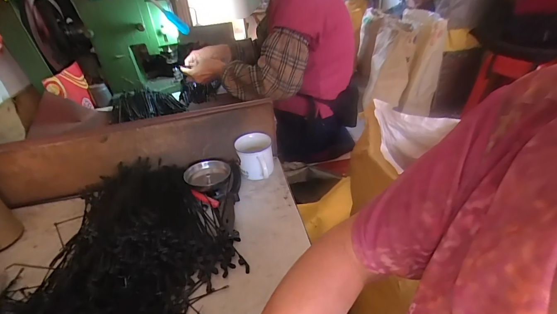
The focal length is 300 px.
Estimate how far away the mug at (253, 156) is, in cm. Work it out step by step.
Edge pixels: (254, 132), (254, 180)
Actual span ≈ 8.6 cm
Span in the image = 180 - 132 = 48 px
Distance = focal length × actual span / span in the image = 300 × 8.6 / 48 = 53.8 cm
